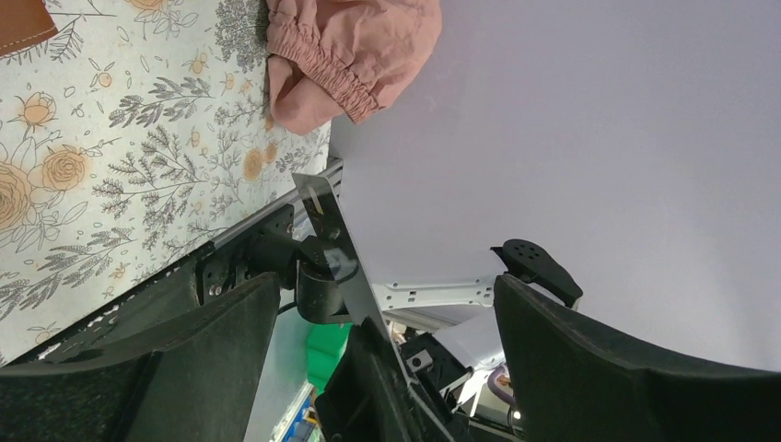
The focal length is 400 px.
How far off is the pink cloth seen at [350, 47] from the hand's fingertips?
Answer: 389 millimetres.
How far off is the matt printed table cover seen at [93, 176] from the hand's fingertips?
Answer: 243 millimetres.
